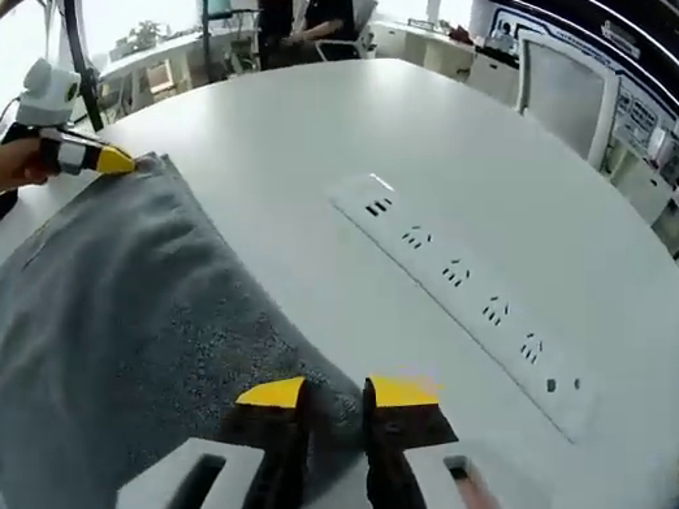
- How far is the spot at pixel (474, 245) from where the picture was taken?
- Roughly 0.209 m from the viewpoint.
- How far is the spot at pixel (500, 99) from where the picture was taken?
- Roughly 1.737 m from the viewpoint.
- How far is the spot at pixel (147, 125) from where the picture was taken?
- Roughly 0.326 m from the viewpoint.
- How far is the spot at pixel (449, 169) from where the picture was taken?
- Roughly 0.277 m from the viewpoint.
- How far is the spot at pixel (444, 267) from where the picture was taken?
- Roughly 0.192 m from the viewpoint.
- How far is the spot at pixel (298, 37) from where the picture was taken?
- Roughly 1.455 m from the viewpoint.
